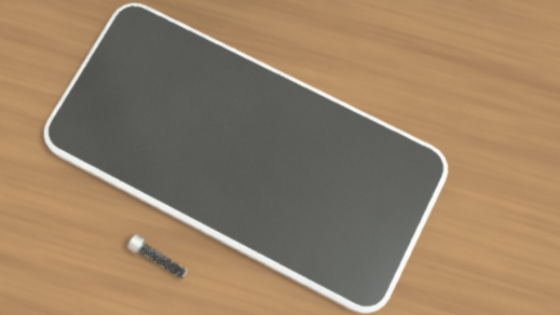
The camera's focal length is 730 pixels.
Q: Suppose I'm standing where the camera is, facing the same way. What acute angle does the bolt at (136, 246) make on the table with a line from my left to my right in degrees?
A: 31°
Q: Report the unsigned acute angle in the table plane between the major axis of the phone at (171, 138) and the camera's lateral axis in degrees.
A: 27°
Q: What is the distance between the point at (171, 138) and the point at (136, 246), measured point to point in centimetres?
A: 4.8 centimetres
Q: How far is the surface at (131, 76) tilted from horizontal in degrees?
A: 0°
